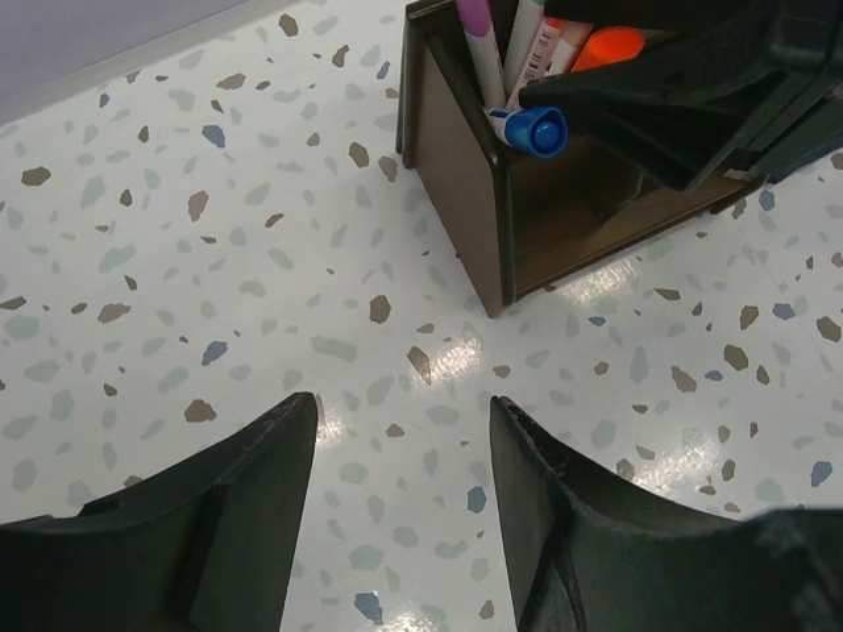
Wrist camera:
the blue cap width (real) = 16 millimetres.
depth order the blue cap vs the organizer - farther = The organizer.
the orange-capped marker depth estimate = 209 millimetres.
